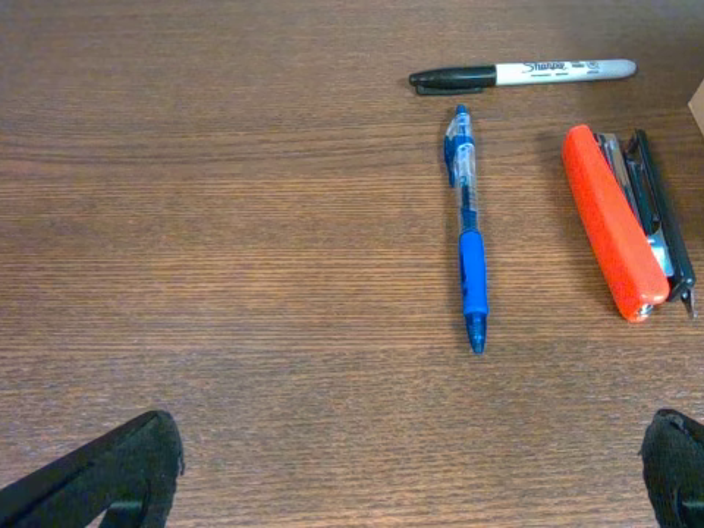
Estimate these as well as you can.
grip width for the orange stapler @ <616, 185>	1.6 in.
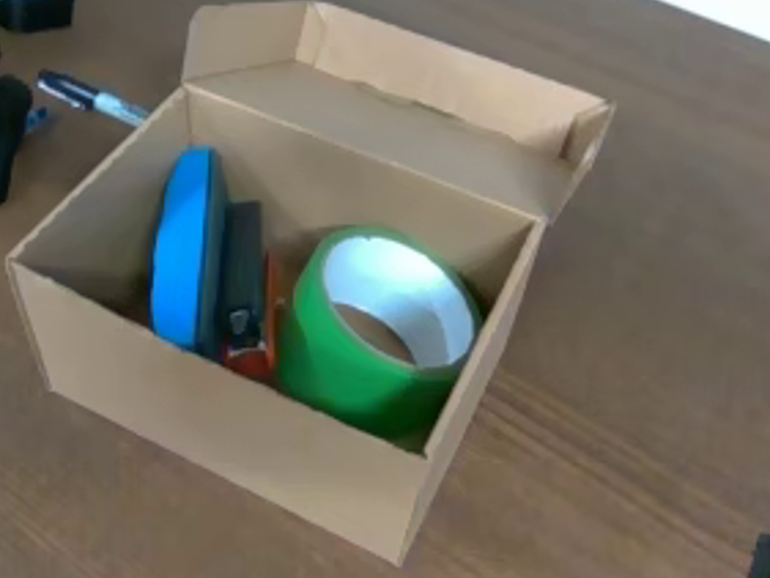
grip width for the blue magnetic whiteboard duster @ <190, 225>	1.2 in.
